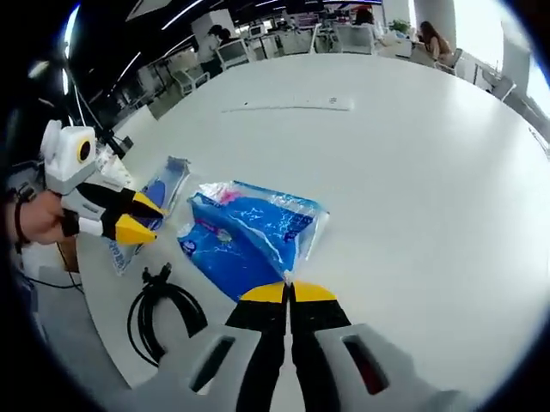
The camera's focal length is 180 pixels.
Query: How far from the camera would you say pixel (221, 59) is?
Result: Roughly 216.0 cm.
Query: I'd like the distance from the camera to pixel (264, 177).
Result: Roughly 21.8 cm.
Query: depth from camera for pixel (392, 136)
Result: Roughly 21.3 cm.
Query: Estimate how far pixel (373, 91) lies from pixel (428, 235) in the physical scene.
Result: Roughly 32.3 cm.
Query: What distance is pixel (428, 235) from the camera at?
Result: Roughly 12.9 cm.
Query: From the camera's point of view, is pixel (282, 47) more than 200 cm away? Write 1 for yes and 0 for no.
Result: 1
